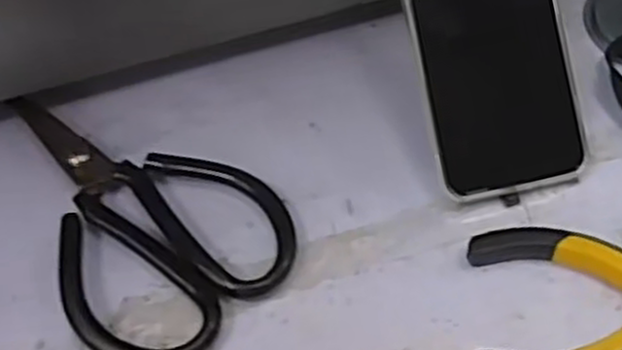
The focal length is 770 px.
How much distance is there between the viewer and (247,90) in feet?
1.42

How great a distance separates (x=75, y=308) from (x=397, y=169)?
160mm

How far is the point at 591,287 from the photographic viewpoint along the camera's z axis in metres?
0.34

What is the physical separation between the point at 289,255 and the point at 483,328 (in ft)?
0.31

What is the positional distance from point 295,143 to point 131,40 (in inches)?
3.76

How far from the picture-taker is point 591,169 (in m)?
0.38

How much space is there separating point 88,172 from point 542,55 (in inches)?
8.93

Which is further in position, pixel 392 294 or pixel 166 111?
pixel 166 111

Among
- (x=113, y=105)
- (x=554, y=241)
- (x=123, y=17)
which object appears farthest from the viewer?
(x=113, y=105)

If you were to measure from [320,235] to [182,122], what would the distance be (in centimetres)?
10.2

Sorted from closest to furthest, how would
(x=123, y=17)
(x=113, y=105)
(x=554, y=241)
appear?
(x=554, y=241)
(x=123, y=17)
(x=113, y=105)

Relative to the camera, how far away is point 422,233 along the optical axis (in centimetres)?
36.7

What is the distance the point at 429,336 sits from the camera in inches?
13.30

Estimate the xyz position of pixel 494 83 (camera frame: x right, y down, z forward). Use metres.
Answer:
(0.090, -0.045, 0.367)

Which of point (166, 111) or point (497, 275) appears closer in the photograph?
point (497, 275)

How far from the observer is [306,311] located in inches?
13.88

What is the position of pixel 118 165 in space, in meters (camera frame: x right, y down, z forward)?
(-0.091, -0.005, 0.388)

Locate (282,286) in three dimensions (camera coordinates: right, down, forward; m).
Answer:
(-0.012, 0.050, 0.360)

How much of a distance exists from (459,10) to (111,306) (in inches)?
8.27

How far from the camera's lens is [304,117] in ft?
1.36

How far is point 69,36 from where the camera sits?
14.96 inches

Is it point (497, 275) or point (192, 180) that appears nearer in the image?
point (497, 275)

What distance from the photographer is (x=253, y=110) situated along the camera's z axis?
1.384 feet
